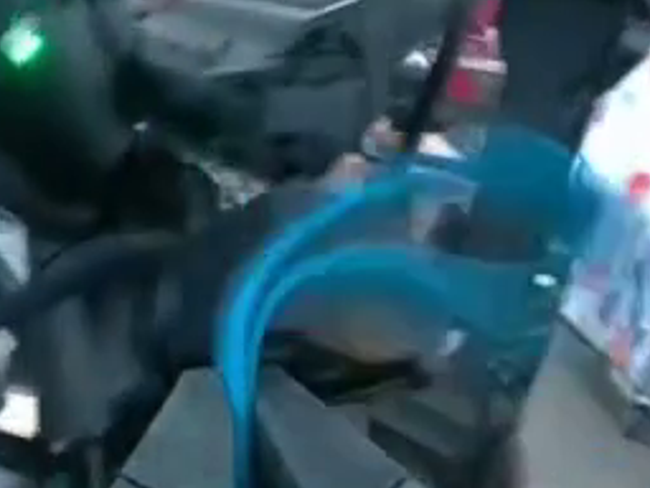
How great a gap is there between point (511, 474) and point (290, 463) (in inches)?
18.55

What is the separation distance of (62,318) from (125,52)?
0.07 meters

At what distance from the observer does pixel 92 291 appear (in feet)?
0.65

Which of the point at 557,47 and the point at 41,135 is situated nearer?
the point at 41,135

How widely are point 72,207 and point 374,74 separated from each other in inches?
4.39

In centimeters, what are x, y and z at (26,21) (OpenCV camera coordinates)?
(-6.8, -5.1, 18.1)

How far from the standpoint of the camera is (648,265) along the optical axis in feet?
9.54

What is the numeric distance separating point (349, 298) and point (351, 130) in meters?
0.10

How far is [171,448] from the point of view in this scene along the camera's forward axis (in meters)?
0.08

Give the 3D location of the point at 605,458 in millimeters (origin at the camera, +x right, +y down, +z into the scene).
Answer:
(831, 656, 2689)

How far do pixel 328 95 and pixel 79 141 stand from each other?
3.16 inches

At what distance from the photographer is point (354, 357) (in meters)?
0.19

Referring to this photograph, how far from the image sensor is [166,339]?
184 millimetres

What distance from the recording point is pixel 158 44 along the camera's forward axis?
23.6cm

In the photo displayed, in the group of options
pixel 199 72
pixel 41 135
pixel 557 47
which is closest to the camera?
pixel 41 135

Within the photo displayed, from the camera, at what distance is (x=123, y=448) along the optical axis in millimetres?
168

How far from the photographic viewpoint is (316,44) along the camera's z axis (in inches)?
9.99

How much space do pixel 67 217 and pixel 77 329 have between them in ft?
0.12

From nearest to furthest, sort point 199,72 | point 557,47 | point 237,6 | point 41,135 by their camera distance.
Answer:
point 41,135 → point 199,72 → point 237,6 → point 557,47

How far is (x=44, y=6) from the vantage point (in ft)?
0.60

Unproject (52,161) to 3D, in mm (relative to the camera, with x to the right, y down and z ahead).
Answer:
(-69, -21, 202)
